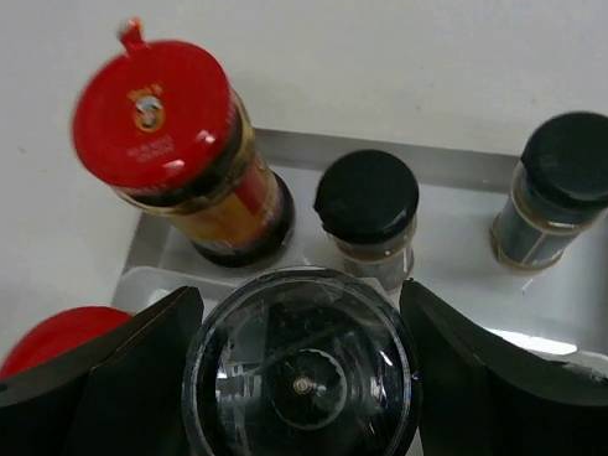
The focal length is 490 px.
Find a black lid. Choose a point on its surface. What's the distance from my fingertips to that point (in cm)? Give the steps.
Where the fingertips would meet: pixel (300, 295), depth ≈ 14.9 cm
Black lid: pixel (368, 191), depth ≈ 19.2 cm
Forward = object depth - fingertip depth = 19.2 - 14.9 = 4.3 cm
Right of the fingertips ≈ 2.5 cm
Down from the fingertips ≈ -3.5 cm
Total distance = √(forward² + right² + down²) = √(4.3² + 2.5² + (-3.5)²) = 6.1 cm
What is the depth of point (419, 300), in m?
0.125
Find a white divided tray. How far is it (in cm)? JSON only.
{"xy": [566, 309], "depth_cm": 26.3}
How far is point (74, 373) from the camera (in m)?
0.082
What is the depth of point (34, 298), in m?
0.324
